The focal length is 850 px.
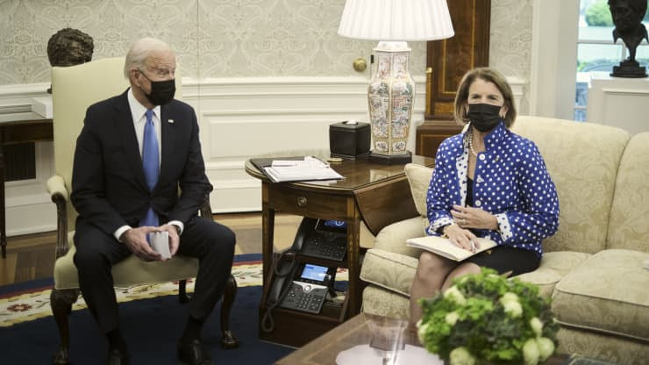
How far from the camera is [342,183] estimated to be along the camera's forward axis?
3.12 metres

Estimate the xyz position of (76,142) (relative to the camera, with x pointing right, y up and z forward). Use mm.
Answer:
(-943, 152, 3232)

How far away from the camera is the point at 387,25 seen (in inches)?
132

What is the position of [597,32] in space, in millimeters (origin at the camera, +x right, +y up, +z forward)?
(1728, 946, 5371)

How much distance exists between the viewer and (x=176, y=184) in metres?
3.27

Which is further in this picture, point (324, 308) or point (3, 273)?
point (3, 273)

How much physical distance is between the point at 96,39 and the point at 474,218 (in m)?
2.76

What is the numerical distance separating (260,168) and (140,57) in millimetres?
634

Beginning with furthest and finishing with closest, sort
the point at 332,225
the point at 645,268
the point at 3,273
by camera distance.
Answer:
the point at 3,273
the point at 332,225
the point at 645,268

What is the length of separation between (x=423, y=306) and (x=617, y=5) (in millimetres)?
3529

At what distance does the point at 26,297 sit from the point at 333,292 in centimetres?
148

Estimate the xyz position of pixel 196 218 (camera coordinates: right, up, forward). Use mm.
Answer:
(-487, -139, 3242)

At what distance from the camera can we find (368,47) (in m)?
5.16

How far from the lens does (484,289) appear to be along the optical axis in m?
1.88

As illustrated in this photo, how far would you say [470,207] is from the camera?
2951 mm

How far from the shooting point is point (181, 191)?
342 cm

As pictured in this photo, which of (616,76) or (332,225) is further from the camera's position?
(616,76)

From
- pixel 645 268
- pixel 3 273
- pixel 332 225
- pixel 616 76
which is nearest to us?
pixel 645 268

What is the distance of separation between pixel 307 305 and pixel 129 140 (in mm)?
911

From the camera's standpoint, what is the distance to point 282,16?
5.09 m

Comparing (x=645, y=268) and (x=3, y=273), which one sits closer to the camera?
(x=645, y=268)

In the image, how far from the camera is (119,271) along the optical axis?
3.04 metres

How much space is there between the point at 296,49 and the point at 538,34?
4.75ft
